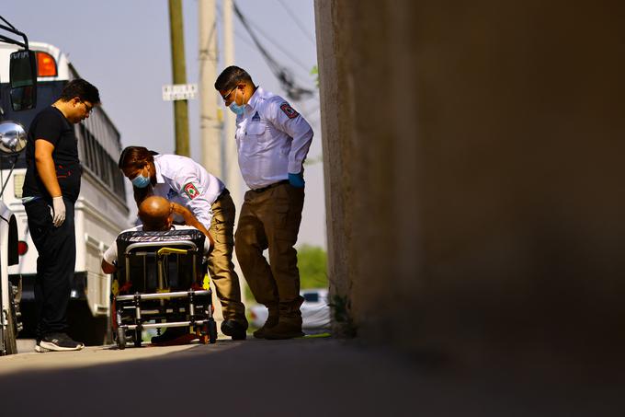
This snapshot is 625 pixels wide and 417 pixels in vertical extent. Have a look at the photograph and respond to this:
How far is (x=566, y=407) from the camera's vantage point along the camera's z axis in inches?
131

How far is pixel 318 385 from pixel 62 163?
465cm

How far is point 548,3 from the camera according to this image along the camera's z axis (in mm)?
3824

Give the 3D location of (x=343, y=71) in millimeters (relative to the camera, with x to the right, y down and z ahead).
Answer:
(163, -723, 6094)

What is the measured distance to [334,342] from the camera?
6.09 metres

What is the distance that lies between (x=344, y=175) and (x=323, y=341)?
0.98m

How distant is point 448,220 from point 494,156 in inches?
9.9

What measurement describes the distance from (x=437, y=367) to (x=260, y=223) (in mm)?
4295

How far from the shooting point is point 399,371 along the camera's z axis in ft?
14.0

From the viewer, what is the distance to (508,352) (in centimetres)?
372

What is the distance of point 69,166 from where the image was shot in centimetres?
834

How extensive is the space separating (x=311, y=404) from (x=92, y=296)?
25.7ft

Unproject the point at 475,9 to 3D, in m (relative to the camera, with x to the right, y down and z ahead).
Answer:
(0.53, -0.65, 3.78)

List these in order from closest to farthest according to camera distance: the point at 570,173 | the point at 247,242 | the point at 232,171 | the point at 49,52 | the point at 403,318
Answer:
the point at 570,173
the point at 403,318
the point at 247,242
the point at 49,52
the point at 232,171

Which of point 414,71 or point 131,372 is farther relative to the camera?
point 131,372

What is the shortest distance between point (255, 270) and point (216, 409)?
4.66 meters

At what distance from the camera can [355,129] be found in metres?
5.58

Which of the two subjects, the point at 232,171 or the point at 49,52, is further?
the point at 232,171

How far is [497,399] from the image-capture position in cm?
353

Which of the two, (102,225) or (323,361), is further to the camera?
(102,225)

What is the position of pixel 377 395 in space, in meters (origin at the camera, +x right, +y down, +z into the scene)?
(0.21, 0.61, 3.78)

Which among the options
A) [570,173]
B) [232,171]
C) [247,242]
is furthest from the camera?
[232,171]

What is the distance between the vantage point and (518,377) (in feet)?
12.1
